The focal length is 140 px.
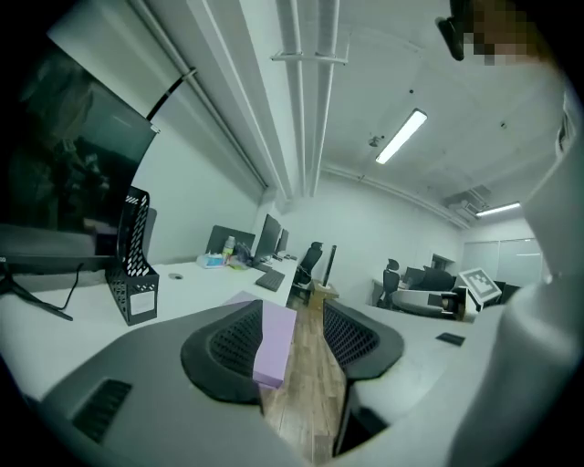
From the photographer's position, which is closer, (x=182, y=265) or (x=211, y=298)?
(x=211, y=298)

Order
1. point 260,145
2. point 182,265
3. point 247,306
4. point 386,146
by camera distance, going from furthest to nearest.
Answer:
point 386,146 → point 260,145 → point 182,265 → point 247,306

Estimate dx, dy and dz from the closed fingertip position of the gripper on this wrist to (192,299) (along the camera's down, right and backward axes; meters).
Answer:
(0.179, -0.356, -0.280)

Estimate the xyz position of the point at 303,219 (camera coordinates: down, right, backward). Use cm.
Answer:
(-30.3, 22.4, -303.3)

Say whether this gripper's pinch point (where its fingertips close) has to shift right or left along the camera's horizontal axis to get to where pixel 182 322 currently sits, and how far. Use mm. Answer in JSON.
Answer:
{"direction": "left", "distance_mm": 63}

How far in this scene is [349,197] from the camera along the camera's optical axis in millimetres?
3014

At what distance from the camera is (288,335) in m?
0.339

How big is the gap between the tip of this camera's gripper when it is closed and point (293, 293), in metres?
2.885

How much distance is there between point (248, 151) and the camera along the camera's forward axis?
48.85 inches

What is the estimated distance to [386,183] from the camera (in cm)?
276.4

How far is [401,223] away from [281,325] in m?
3.675

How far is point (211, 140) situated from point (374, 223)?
10.734 feet

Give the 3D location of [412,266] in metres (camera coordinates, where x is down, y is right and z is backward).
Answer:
(0.835, 2.942, -2.718)

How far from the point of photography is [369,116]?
1.641 metres

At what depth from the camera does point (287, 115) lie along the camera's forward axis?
117.5cm

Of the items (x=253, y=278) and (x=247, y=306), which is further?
(x=253, y=278)

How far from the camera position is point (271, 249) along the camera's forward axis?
50.31 inches

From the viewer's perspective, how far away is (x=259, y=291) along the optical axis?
67.6 cm

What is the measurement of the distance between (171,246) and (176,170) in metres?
0.502

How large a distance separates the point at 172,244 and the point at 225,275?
470 millimetres

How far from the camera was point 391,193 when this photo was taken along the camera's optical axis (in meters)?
2.953

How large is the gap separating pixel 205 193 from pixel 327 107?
1.131 metres

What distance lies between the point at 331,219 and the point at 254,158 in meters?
2.134

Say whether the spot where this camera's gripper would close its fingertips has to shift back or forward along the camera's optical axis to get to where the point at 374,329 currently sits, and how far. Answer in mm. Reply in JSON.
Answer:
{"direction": "back", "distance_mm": 61}

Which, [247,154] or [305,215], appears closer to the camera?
[247,154]

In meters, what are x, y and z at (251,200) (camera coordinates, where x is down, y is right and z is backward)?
(-0.443, -0.564, -1.787)

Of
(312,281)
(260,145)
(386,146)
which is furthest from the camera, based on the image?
(312,281)
